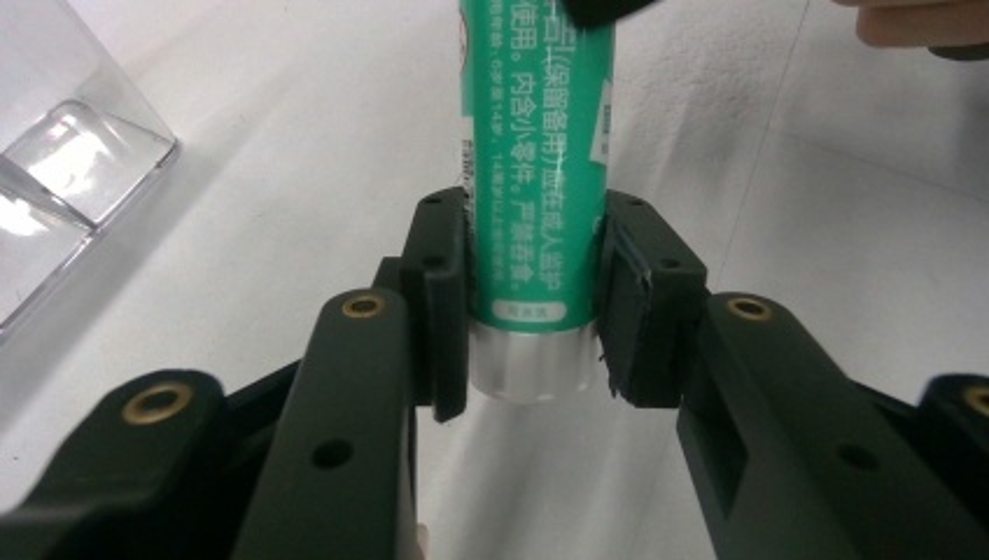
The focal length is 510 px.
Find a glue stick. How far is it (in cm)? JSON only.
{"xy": [537, 64], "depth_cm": 7.8}
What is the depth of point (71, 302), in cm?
15.8
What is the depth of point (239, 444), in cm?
6.5
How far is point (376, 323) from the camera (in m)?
0.072
